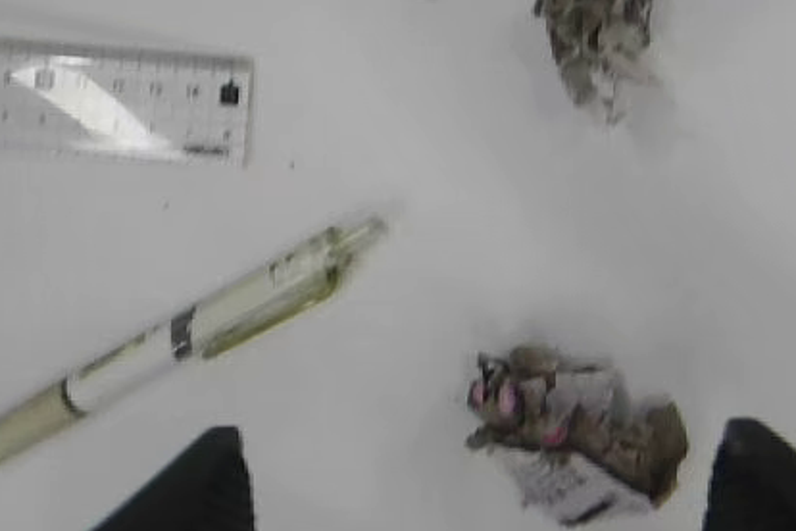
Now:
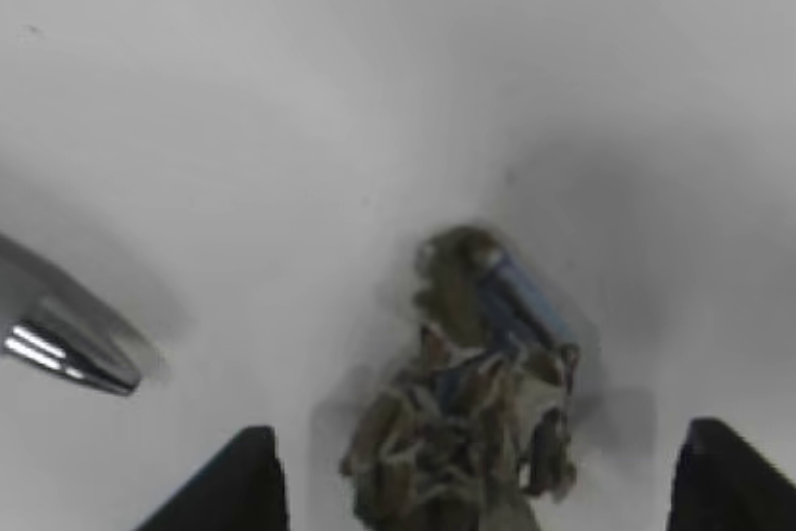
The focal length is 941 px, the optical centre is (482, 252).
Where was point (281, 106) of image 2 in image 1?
out of view
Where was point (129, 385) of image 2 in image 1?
out of view
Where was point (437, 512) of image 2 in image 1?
[579, 17]
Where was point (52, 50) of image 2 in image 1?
out of view
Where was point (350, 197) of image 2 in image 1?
out of view
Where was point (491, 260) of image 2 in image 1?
out of view
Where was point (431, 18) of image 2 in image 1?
out of view
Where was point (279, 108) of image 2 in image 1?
out of view
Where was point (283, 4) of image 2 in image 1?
out of view
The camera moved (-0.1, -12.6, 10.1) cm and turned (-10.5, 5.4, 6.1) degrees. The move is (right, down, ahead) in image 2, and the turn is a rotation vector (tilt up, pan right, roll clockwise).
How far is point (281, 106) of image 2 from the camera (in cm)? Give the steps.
Same point in image 1: out of view, so can't triangulate
Depth by eye ~ 12.3 cm
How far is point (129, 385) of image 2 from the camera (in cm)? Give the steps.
Same point in image 1: out of view, so can't triangulate
Depth by eye ~ 12.5 cm
